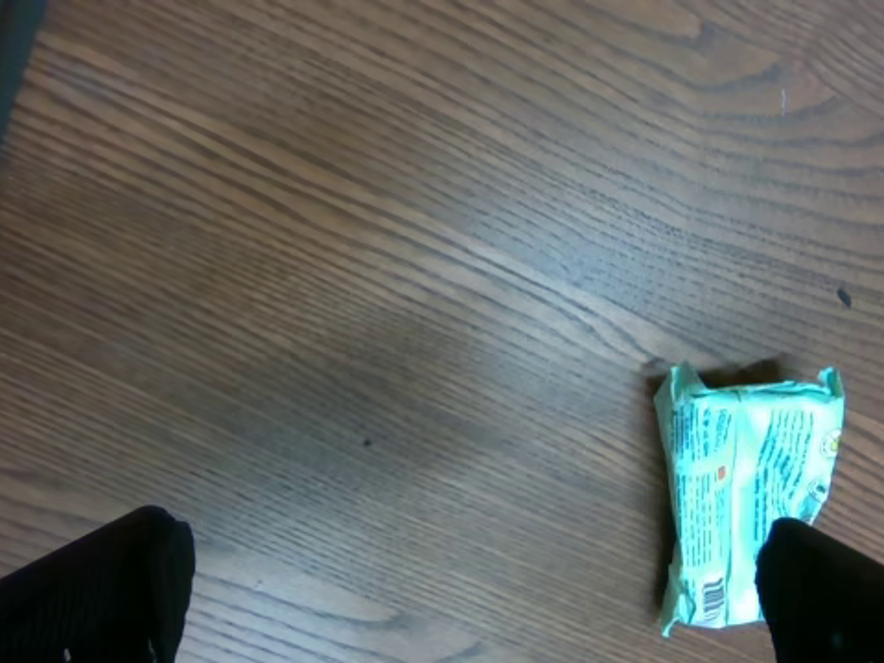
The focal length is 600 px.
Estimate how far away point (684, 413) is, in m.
0.237
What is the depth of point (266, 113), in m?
0.235
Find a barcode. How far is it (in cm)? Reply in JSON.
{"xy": [715, 588], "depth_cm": 25.1}
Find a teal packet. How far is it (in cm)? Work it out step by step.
Position in the image: (752, 435)
Edge pixels: (672, 500), (827, 494)
Size in pixels = √((827 − 672)² + (500 − 494)²) = 155 px
Actual size ≈ 6.6 cm
Depth = focal length × actual size ÷ size in pixels = 600 × 6.6 ÷ 155 = 25.5 cm
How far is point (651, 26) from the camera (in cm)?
24.5
